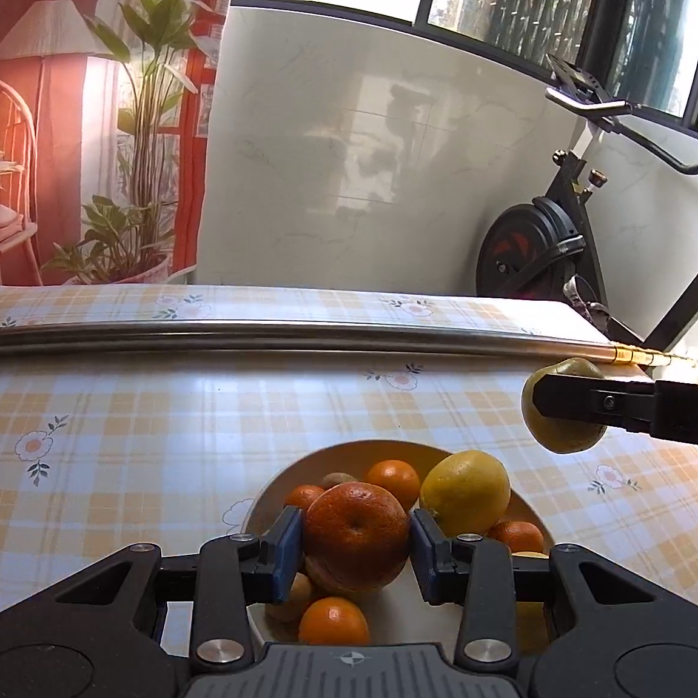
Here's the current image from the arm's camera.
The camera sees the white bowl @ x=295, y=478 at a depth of 27.1 cm.
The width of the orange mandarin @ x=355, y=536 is 3.1 cm.
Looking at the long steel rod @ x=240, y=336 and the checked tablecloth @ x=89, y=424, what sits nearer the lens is the checked tablecloth.
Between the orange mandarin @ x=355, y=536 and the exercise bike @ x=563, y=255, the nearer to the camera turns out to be the orange mandarin.
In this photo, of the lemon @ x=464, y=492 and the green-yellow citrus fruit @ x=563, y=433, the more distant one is the lemon.
